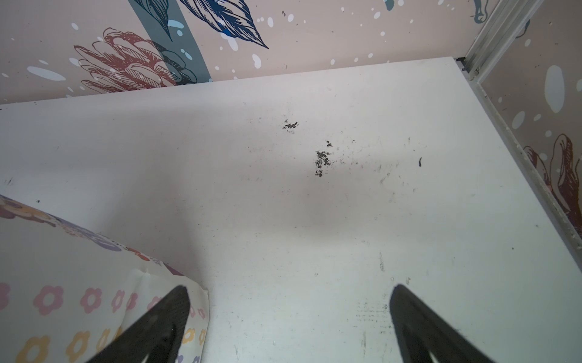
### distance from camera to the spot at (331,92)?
15.9 inches

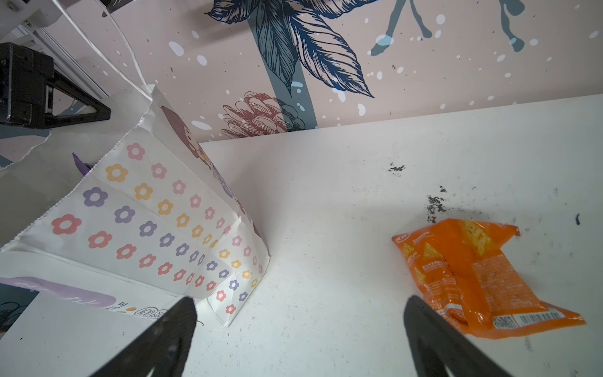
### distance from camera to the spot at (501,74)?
14.9 inches

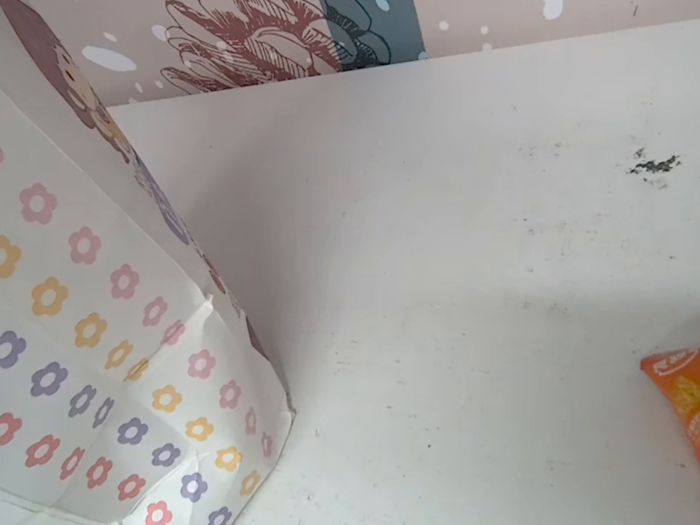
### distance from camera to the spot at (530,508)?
10.9 inches

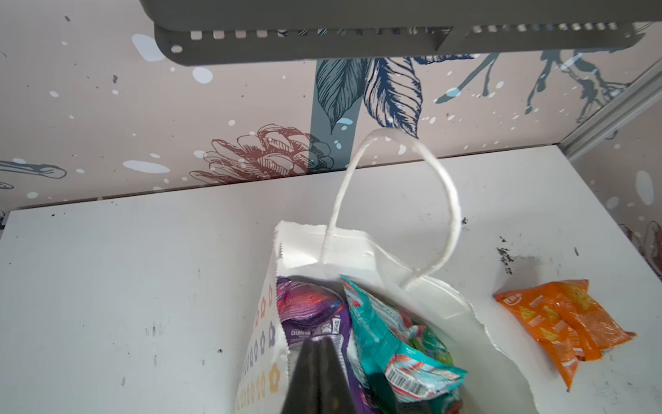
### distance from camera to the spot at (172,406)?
13.4 inches

